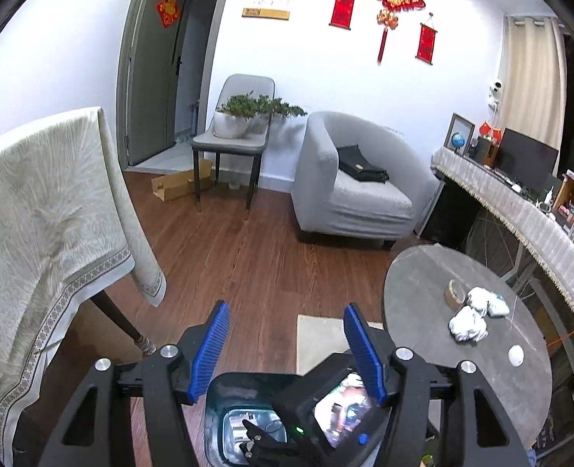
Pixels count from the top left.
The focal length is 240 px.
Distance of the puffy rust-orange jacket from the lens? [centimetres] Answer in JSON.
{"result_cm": null}
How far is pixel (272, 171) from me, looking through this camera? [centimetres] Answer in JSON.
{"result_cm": 170.9}
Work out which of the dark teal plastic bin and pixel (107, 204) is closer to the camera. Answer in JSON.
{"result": "pixel (107, 204)"}
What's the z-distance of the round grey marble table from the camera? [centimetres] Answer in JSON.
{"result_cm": 35.6}
